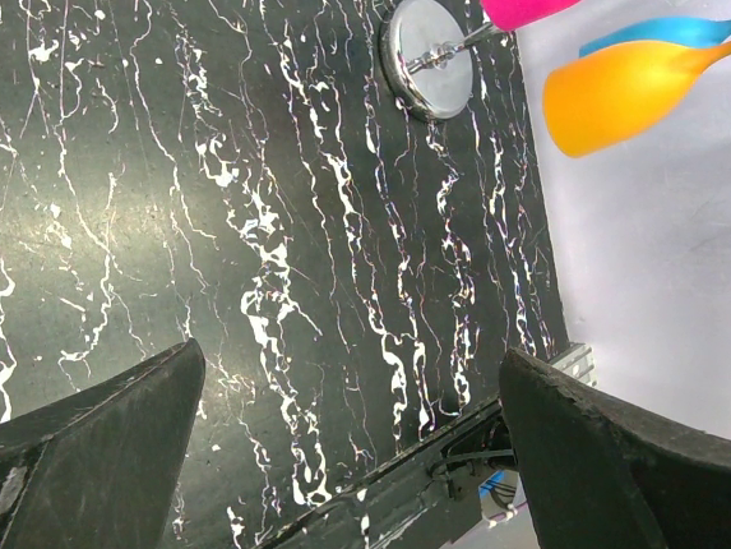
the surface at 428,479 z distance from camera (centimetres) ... 57
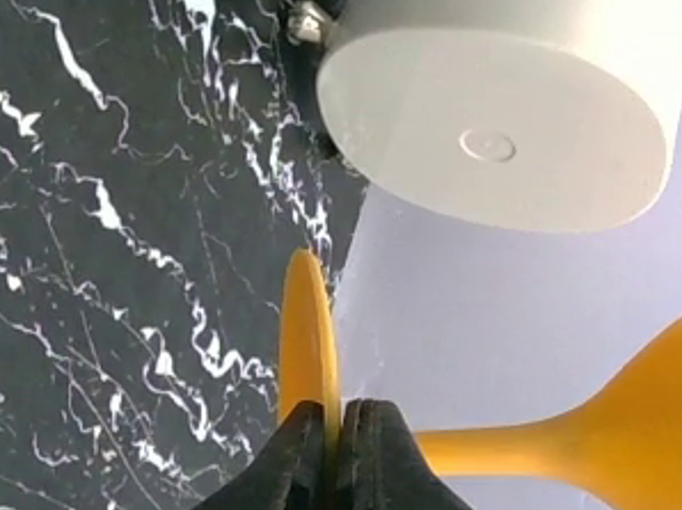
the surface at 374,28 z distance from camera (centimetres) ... 54
